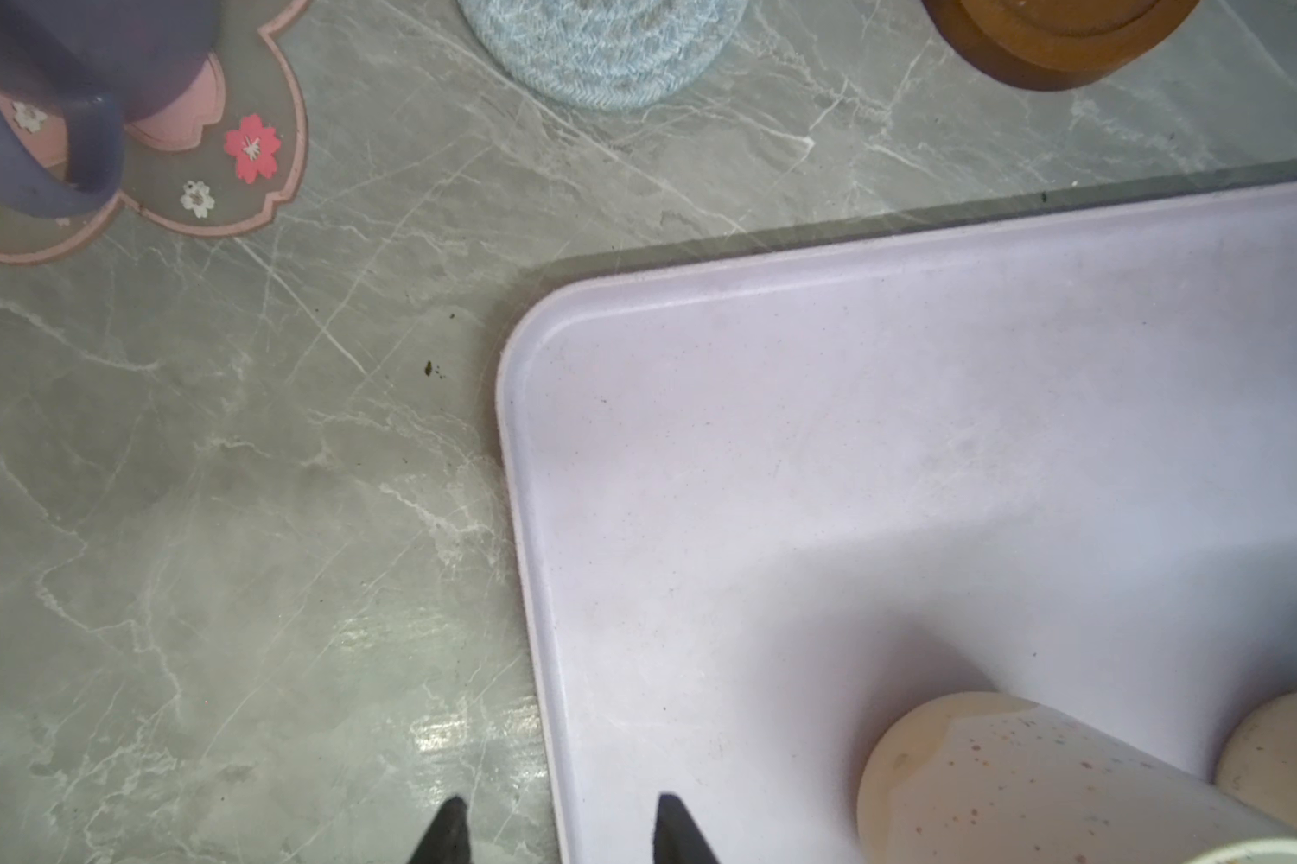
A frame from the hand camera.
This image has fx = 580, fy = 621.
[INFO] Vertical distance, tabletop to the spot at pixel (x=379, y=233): 0.0 centimeters
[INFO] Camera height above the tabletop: 20.3 centimeters
